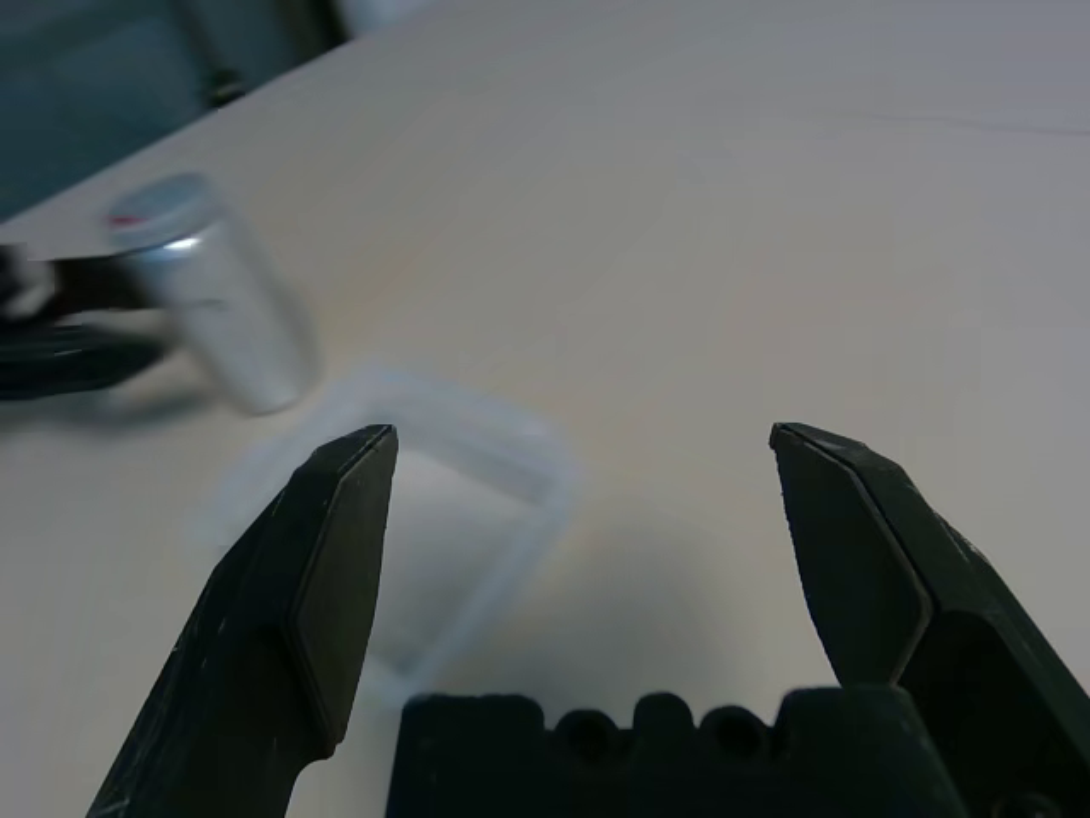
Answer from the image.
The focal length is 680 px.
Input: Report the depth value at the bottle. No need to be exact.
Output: 0.29 metres
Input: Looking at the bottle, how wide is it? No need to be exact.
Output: 0.05 metres
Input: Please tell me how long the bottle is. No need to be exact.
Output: 0.12 metres
